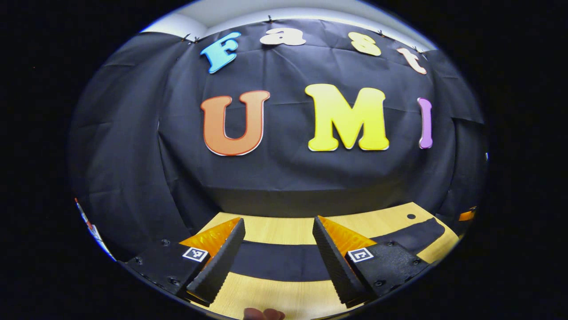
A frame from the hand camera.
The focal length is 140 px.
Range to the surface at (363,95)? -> 380 millimeters
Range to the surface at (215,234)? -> 95 millimeters
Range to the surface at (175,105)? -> 376 millimeters
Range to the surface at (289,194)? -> 516 millimeters
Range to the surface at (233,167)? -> 490 millimeters
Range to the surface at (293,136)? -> 449 millimeters
